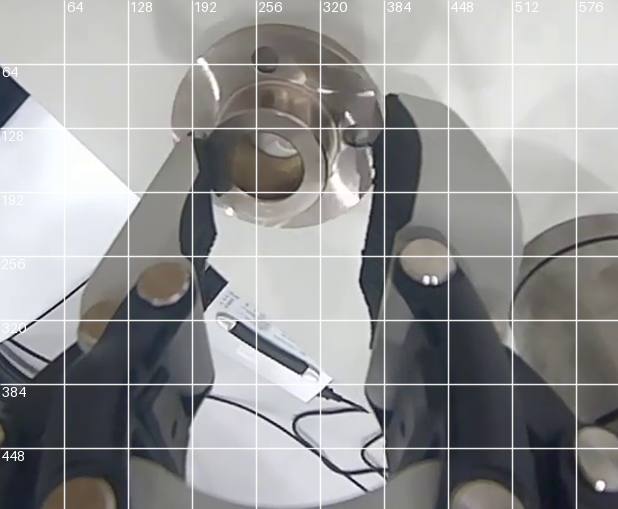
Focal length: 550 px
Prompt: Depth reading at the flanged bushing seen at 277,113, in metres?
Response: 0.114

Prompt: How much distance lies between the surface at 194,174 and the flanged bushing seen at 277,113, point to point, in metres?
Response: 0.022

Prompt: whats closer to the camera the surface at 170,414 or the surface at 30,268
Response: surface at 170,414

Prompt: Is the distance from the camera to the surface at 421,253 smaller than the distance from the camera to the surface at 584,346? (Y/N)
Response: Y

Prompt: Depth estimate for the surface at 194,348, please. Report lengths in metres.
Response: 0.091

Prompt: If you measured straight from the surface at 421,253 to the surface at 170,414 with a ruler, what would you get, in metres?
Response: 0.046

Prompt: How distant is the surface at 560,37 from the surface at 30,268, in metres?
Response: 0.529

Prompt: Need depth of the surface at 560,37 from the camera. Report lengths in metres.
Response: 0.120

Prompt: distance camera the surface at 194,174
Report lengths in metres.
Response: 0.111

